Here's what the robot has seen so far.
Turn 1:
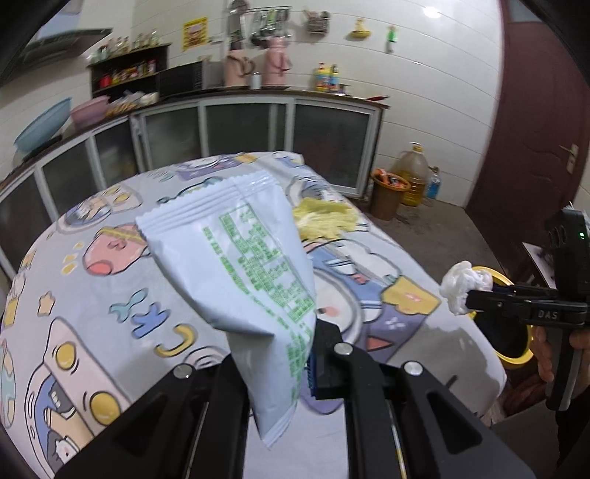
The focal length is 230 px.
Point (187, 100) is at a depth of 1095 mm.
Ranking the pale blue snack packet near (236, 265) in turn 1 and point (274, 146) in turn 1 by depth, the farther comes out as point (274, 146) in turn 1.
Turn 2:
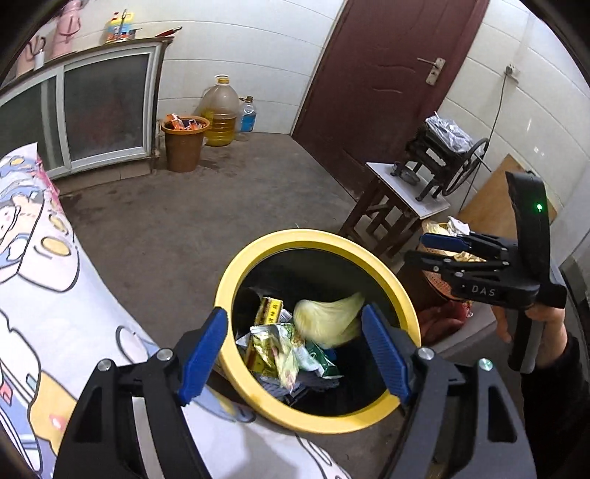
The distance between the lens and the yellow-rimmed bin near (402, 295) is 310 mm.
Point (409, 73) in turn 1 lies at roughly 1165 mm from the camera.
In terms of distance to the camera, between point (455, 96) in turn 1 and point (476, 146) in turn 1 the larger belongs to point (476, 146) in turn 1.
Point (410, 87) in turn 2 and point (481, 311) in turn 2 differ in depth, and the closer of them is point (481, 311) in turn 2.
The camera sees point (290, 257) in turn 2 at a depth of 330 mm.
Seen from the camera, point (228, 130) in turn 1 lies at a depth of 1231 mm.
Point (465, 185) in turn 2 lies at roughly 819 mm from the camera.
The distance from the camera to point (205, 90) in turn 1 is 1214 mm.
